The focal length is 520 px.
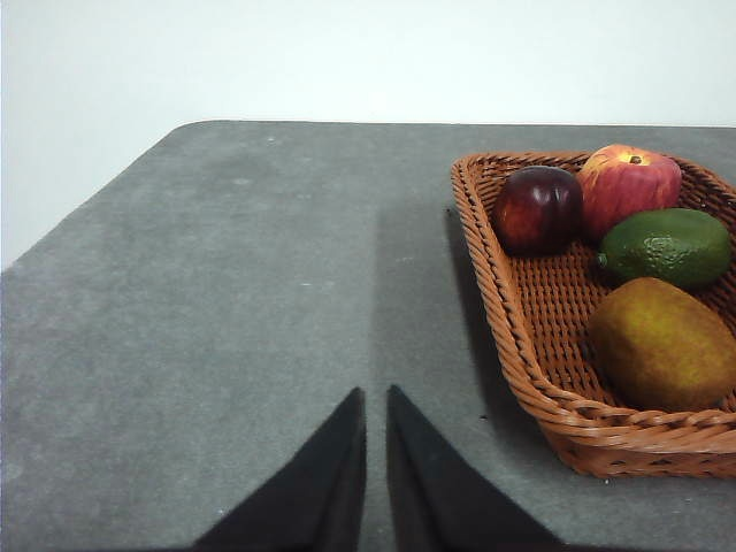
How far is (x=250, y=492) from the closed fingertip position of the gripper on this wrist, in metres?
0.144

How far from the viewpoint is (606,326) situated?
0.274 metres

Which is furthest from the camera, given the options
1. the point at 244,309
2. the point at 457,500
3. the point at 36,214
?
the point at 36,214

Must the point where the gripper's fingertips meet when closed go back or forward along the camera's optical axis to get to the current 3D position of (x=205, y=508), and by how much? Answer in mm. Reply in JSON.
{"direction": "forward", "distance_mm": 106}

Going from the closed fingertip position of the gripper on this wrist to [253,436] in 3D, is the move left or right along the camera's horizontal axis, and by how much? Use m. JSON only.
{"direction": "left", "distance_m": 0.063}

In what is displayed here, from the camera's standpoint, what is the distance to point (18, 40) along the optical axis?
650 mm

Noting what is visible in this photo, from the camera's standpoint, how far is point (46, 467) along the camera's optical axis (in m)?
0.246

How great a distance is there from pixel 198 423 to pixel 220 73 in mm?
546

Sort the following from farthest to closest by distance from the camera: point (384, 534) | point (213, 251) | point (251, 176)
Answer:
point (251, 176), point (213, 251), point (384, 534)

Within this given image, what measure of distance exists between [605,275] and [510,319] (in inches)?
5.30

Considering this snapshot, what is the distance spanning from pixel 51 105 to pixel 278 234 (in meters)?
0.467

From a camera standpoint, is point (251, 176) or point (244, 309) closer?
point (244, 309)

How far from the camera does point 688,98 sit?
692mm

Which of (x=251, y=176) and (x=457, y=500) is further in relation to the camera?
(x=251, y=176)

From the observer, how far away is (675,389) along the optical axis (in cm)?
24.0

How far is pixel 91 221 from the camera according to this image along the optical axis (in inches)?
18.14

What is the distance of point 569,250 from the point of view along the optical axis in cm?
39.9

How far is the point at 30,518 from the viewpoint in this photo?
224 mm

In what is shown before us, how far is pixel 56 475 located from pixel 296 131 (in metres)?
0.524

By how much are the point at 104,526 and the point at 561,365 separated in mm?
237

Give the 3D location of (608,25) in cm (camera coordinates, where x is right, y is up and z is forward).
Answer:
(28.5, 30.9, 64.5)

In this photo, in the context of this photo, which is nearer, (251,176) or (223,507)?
(223,507)

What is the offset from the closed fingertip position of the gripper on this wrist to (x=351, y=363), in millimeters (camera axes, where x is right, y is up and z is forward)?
(-16, -22, 184)

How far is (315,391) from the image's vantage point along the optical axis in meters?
0.289

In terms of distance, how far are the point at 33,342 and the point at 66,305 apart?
3.9 cm

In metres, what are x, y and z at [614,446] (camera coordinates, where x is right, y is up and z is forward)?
(0.088, -0.063, 0.194)

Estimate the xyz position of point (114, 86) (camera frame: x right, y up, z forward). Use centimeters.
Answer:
(-34.3, 24.9, 68.6)
